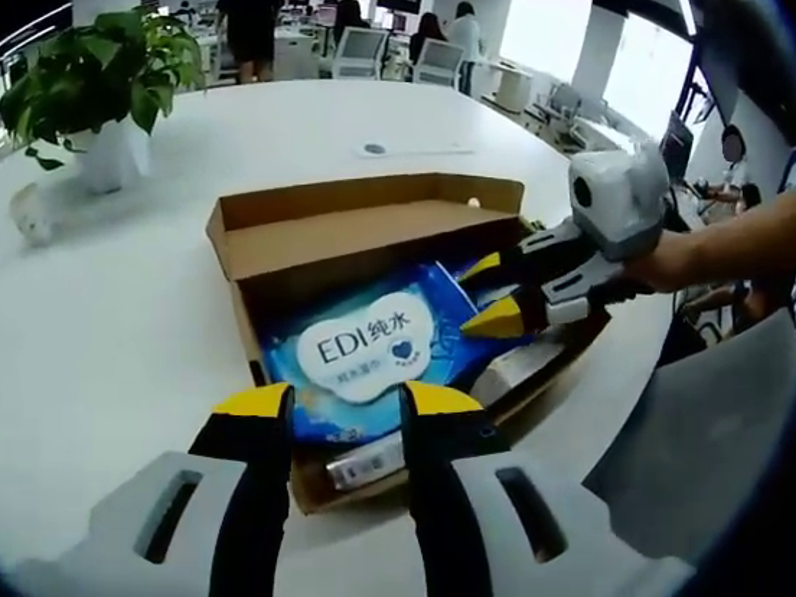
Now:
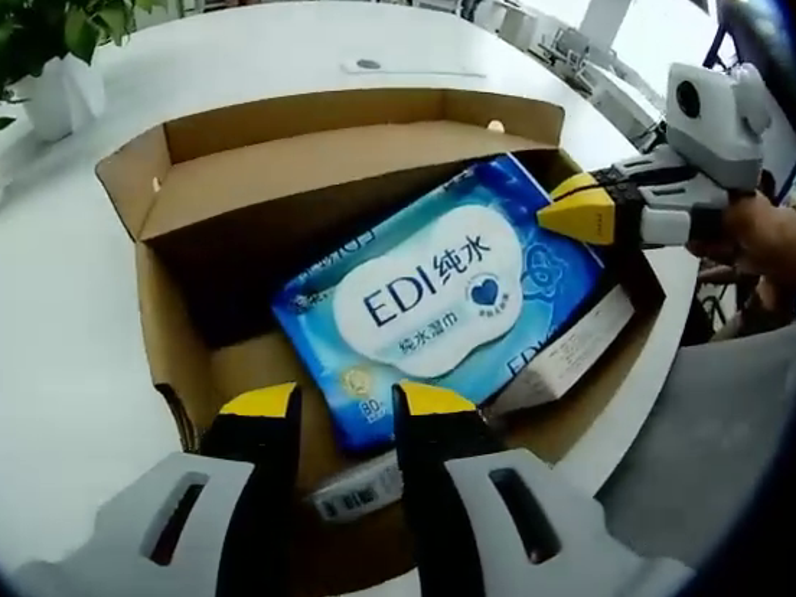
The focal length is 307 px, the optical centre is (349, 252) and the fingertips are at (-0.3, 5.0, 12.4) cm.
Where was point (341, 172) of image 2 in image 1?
[356, 243]
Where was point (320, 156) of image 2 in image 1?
[343, 232]
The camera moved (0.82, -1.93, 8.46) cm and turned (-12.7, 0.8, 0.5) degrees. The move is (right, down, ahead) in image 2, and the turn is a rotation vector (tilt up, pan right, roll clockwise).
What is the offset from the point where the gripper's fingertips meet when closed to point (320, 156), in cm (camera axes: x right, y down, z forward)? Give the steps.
In image 1: (343, 232)
Lens distortion: small
Without the rotation = (343, 232) rotated by (12.7, -0.8, -0.5) degrees = (338, 162)
Parallax in x = 338 − 320 = 18 px
Pixels from centre = 338 − 349 = -11 px
Depth = (focal length × move right − pixels from centre × move ahead) / parallax = (307 × 0.82 − (-11) × 8.46) / 18 = (251.74 − (-93.06)) / 18 = 344.8 / 18 = 19.2 cm
Right of the camera ≈ -1.9 cm
Down from the camera ≈ -6.2 cm
Offset = (right, down, depth) − fingertips = (-1.9, -6.2, 19.2) − (-0.3, 5.0, 12.4) = (-1.6, -11.2, 6.8) cm
Between the fingers? no
